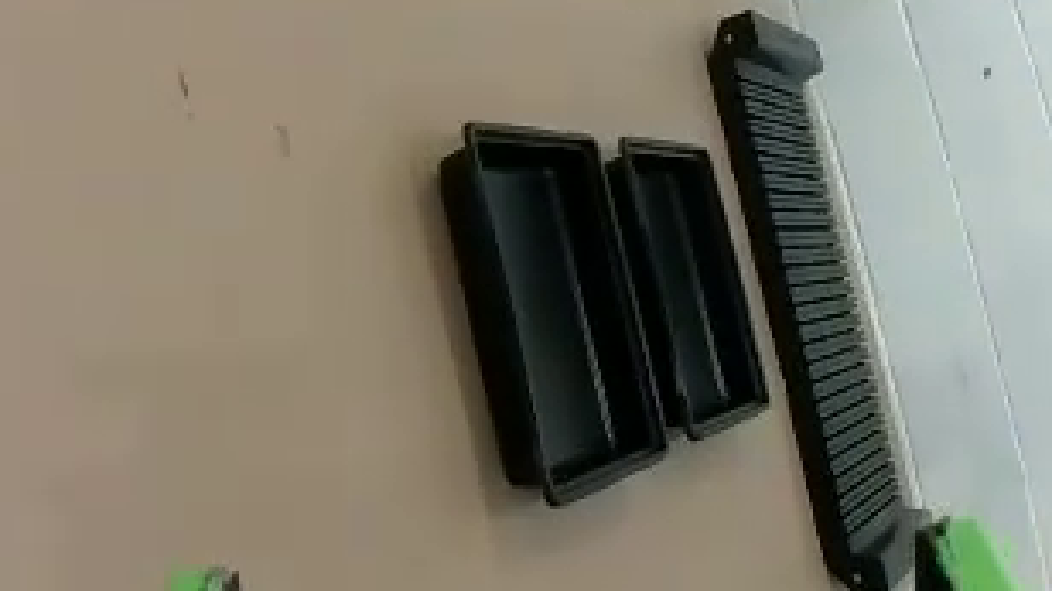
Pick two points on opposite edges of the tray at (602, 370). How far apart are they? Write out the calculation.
True size ≈ 18.8 cm
Edge pixels: (509, 126), (592, 489)
Size in pixels = √((592 − 509)² + (489 − 126)²) = 372 px
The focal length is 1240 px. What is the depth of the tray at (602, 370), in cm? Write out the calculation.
Distance = focal length × true size ÷ size in pixels = 1240 × 18.8 ÷ 372 = 62.7 cm
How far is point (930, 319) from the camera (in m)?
2.067
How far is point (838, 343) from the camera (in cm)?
102.0
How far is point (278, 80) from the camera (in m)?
0.513
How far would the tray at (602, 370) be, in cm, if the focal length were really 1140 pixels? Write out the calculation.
Distance = focal length × true size ÷ size in pixels = 1140 × 18.8 ÷ 372 = 57.6 cm
